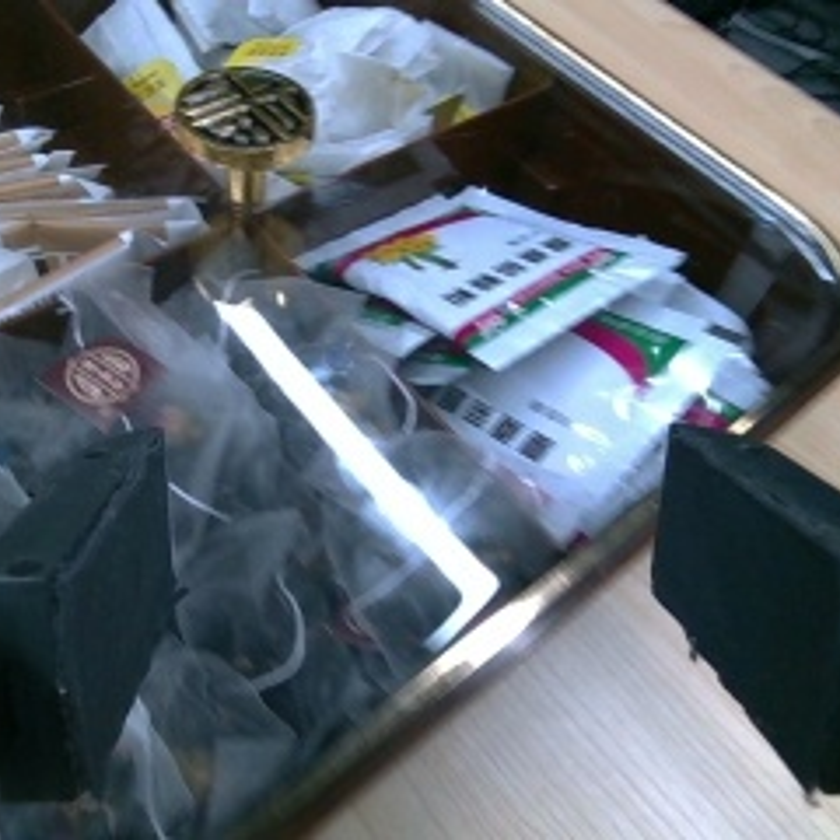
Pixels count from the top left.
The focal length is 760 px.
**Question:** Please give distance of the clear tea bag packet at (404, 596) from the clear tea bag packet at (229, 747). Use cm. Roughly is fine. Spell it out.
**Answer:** Five centimetres.

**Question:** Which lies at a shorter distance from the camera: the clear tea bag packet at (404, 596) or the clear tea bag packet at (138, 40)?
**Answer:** The clear tea bag packet at (404, 596).

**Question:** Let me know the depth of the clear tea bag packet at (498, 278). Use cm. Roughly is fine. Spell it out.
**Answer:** Twenty centimetres.

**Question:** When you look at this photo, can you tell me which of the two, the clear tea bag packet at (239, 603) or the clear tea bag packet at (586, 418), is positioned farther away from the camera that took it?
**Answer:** The clear tea bag packet at (586, 418).

